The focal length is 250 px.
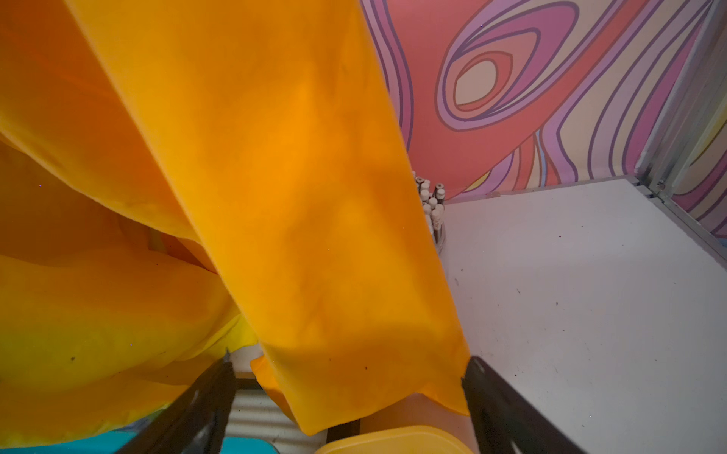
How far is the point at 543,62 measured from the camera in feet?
1.155

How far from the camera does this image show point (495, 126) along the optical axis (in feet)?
1.348

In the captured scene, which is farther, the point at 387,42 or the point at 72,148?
the point at 387,42

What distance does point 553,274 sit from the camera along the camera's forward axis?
13.09 inches

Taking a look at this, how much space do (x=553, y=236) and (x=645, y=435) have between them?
0.720 ft

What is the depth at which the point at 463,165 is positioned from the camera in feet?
1.505

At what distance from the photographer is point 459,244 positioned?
408 millimetres

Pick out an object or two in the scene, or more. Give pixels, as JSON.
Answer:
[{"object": "hanging orange fabric shorts", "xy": [276, 195]}]

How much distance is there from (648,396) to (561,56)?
1.240 ft

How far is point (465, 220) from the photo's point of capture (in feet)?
1.438

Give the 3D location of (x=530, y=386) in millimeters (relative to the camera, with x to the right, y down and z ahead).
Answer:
(184, 152, 259)

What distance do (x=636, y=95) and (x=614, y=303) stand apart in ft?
0.936

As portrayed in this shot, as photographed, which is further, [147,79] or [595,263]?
[595,263]

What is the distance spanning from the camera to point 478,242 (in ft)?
1.312

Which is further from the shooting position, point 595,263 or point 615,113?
point 615,113

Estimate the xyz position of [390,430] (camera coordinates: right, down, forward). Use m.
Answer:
(0.033, 0.159, 0.213)

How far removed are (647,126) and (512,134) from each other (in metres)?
0.185

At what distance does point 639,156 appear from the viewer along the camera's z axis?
16.07 inches
